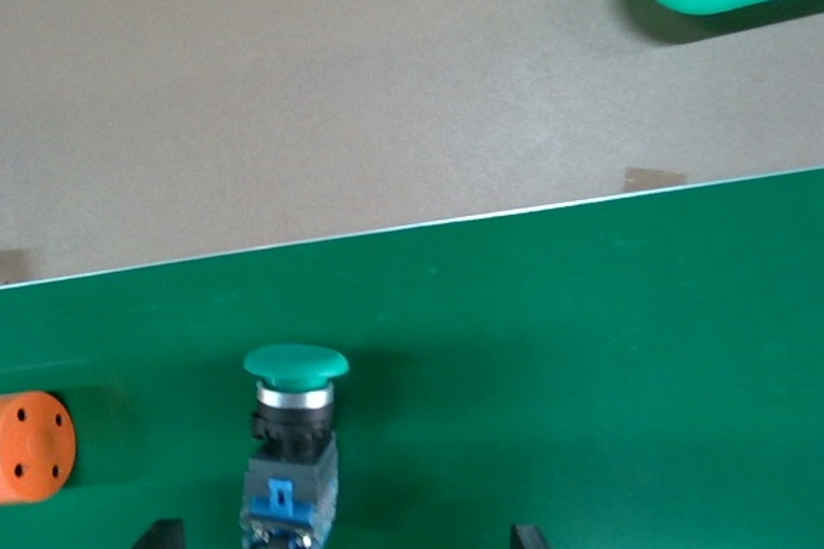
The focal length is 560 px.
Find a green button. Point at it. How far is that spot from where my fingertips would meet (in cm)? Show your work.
Where the fingertips would meet: pixel (351, 538), depth ≈ 16.4 cm
Green button: pixel (288, 366), depth ≈ 20.4 cm
Ahead = object depth − fingertip depth = 20.4 − 16.4 = 4.0 cm
Right of the fingertips ≈ -2.6 cm
Down from the fingertips ≈ -4.9 cm
Straight-line distance = √(ahead² + right² + down²) = √(4.0² + (-2.6)² + (-4.9)²) = 6.8 cm
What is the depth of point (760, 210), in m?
0.198
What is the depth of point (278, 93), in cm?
27.9
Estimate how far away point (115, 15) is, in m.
0.282
